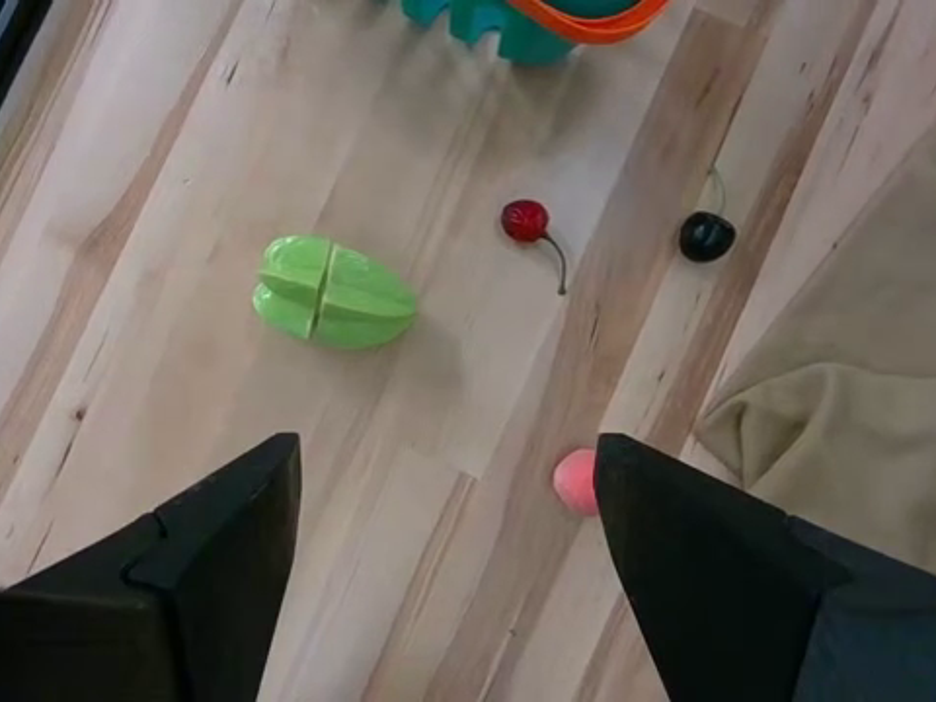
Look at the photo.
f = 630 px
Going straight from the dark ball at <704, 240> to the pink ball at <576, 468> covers 13.0 centimeters.
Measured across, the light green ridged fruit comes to 4.6 centimeters.
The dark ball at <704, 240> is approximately 2.6 centimeters in width.
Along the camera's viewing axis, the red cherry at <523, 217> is 31.6 centimeters out.
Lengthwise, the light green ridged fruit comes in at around 7.5 centimeters.
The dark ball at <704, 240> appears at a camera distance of 31.1 centimeters.
